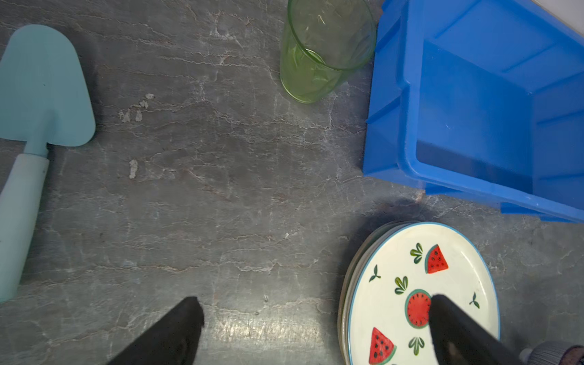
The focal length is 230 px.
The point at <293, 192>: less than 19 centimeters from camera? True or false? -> False
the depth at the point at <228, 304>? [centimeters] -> ~24.1 centimeters
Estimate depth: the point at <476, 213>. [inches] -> ~13.2 inches
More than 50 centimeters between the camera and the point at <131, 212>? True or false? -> False
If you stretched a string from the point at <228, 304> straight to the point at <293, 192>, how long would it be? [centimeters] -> ~12.6 centimeters
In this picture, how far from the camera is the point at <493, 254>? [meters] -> ~0.338 meters
